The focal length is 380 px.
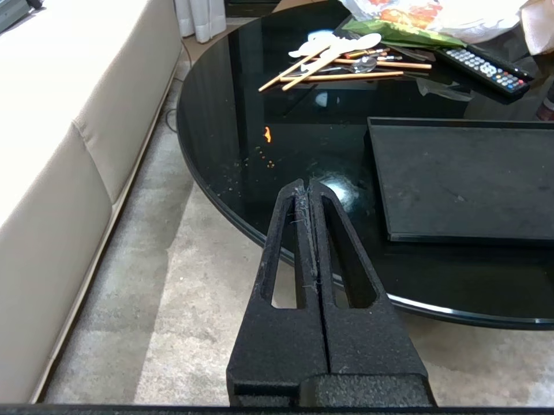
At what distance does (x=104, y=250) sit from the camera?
1.033 metres

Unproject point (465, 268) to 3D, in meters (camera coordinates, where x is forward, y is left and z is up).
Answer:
(0.443, -0.221, -0.072)

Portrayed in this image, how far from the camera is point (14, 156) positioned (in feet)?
2.127

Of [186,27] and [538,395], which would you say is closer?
[538,395]

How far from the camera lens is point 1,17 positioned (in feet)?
3.119

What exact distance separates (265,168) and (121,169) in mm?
544

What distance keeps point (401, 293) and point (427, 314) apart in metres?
0.035

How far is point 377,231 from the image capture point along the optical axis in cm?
48.1

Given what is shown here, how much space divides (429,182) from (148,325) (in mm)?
693

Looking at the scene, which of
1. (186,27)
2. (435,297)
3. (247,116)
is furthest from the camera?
(186,27)

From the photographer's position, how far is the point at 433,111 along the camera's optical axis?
67.4 cm

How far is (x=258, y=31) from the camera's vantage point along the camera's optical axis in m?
0.916

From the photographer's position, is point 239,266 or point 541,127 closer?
point 541,127

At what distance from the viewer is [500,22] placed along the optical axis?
2.625ft

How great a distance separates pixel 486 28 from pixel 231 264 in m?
0.793

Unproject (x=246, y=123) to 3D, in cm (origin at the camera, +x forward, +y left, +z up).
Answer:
(65.8, 5.4, 14.6)

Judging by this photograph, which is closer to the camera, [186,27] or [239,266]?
[239,266]

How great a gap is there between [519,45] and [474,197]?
0.544 m

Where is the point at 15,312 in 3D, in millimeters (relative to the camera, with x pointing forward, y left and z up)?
(585, 415, -166)

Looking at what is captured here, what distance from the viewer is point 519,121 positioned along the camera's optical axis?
618mm

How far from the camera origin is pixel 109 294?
93.3cm

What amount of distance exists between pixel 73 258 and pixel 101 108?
1.102 feet

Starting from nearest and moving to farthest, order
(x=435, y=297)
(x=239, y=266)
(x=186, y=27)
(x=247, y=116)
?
(x=435, y=297), (x=247, y=116), (x=239, y=266), (x=186, y=27)
